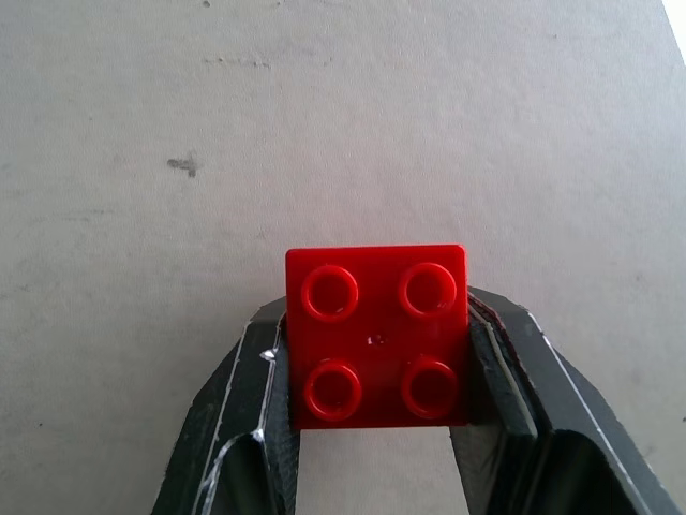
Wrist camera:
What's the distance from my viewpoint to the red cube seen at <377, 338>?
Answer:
73 millimeters.
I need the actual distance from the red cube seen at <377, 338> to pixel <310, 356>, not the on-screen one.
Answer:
12 millimeters.
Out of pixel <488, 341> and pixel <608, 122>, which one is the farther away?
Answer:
Pixel <608, 122>.
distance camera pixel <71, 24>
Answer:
126 millimeters.
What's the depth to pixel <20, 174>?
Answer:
116 millimeters.
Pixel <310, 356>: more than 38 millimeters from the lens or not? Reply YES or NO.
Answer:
YES.
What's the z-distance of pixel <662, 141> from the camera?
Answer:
140 millimeters.
